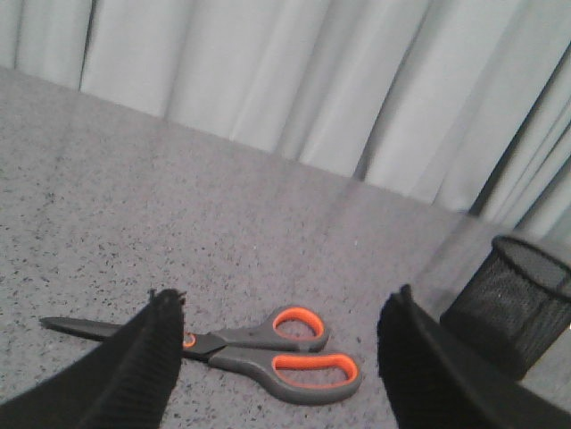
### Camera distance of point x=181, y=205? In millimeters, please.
I'd say 428 mm.

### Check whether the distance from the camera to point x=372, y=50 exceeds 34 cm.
Yep

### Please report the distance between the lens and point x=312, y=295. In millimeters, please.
I'd say 386 mm.

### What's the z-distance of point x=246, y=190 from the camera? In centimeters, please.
Approximately 50.8 cm.

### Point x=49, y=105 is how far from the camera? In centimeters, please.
It's 50.1 cm away.

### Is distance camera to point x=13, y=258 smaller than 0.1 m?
Nope

